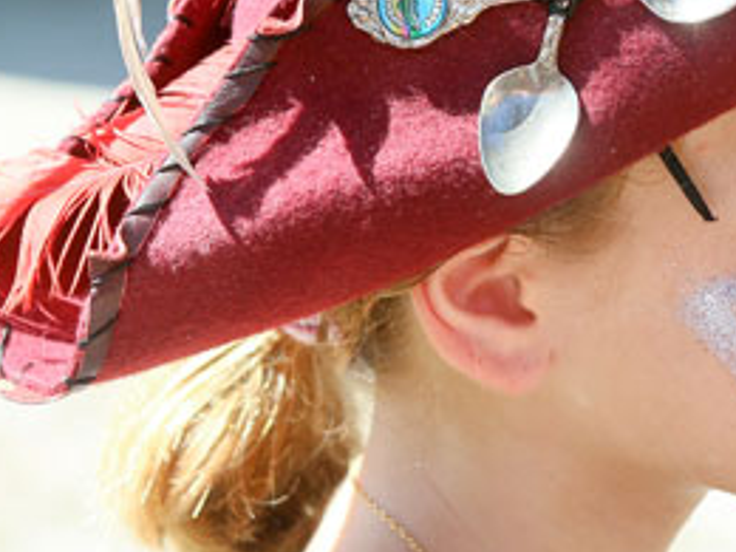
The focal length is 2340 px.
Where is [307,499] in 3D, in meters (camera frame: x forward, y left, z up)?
(1.88, 0.05, -0.18)

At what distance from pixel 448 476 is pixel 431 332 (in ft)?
0.41

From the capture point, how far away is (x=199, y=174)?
4.52 feet

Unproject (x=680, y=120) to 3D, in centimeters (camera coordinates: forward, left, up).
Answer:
(135, -18, 9)

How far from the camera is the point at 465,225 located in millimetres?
1370

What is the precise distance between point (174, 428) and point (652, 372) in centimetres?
44

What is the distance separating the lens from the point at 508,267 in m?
1.52

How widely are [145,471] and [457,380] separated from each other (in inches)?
12.4

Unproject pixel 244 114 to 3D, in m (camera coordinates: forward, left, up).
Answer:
(1.39, 0.07, 0.10)

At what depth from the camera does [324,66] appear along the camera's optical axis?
4.51 feet

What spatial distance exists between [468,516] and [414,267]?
0.26 meters

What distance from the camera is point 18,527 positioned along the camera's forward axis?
12.4 ft

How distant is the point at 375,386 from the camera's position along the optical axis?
170 centimetres

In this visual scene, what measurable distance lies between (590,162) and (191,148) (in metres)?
0.24

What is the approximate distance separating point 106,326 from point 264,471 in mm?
458

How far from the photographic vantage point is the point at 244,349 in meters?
1.81

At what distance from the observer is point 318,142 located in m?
1.37

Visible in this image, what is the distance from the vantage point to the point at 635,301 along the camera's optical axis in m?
1.50
